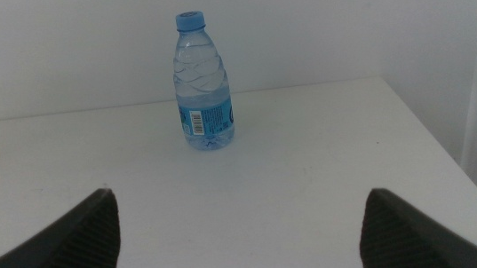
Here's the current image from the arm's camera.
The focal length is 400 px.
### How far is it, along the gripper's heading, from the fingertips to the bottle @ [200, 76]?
33.6 cm

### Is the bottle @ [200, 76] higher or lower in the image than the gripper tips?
Higher

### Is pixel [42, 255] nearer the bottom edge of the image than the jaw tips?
Yes

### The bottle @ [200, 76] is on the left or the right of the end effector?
Left

